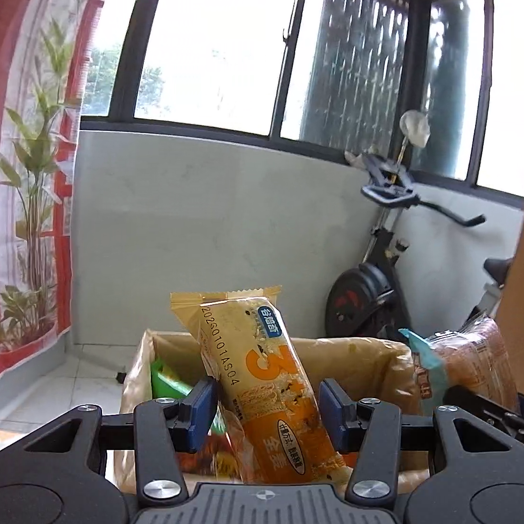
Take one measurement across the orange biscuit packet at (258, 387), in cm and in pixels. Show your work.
Real span ≈ 3.4 cm
Opposite edges: (221, 402), (303, 371)
Span in the image = sqrt((303 - 221)^2 + (402 - 371)^2) = 88 px
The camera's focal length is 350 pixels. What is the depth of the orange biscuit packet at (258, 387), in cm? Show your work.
Distance = focal length * real span / span in the image = 350 * 3.4 / 88 = 13.5 cm
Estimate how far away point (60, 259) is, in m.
1.107
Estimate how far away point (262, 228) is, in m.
1.571
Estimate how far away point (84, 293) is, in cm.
135.3
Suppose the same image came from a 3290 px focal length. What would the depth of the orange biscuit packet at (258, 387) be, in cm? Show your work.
Distance = focal length * real span / span in the image = 3290 * 3.4 / 88 = 127.1 cm
